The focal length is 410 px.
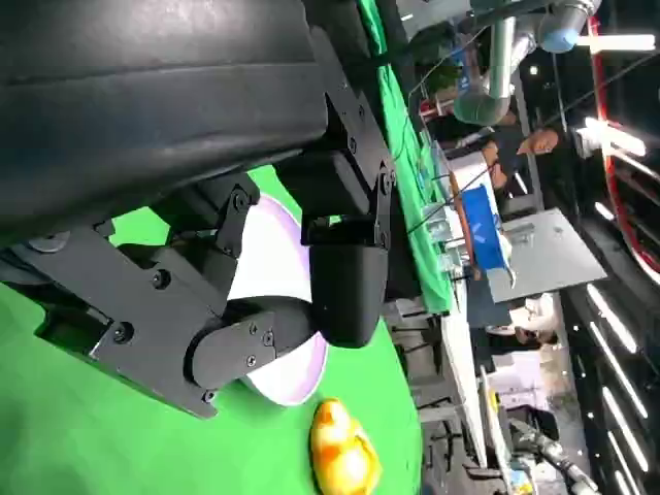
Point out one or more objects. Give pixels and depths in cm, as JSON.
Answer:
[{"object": "plate", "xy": [300, 374], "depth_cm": 40.2}]

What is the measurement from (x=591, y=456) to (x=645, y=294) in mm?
2041

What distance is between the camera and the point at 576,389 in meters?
4.722

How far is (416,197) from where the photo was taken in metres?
1.046

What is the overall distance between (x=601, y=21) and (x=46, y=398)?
540.4cm

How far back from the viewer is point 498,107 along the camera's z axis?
1562 mm

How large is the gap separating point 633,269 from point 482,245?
459.6 cm

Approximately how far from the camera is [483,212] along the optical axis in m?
1.088

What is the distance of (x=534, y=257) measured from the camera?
1.478 m

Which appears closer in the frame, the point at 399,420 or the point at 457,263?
the point at 399,420

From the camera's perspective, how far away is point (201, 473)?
0.269 metres

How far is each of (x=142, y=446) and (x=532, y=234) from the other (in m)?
1.611

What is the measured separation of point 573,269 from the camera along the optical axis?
1.369m

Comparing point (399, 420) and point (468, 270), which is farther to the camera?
point (468, 270)

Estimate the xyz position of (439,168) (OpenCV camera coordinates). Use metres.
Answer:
(0.387, -0.300, 1.511)

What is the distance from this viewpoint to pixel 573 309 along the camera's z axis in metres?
4.802

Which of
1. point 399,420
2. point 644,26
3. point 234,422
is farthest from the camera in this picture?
point 644,26

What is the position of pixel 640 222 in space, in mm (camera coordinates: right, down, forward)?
(3413, -301, 4489)
